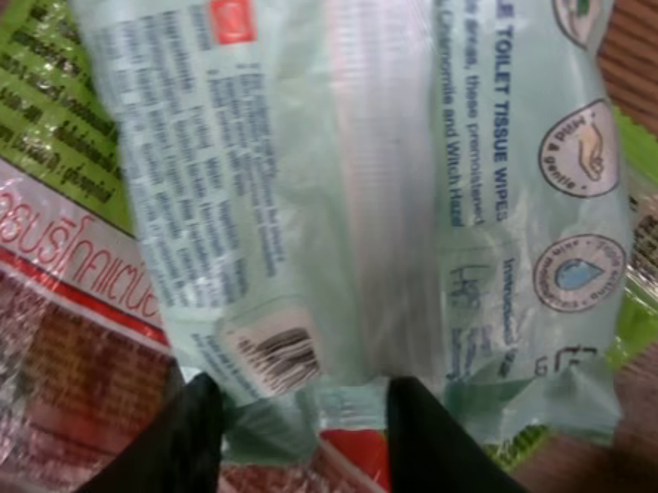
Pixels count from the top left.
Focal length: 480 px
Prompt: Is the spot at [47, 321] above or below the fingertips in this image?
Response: above

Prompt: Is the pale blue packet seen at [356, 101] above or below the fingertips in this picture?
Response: above

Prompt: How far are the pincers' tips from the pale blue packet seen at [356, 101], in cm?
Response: 5.9

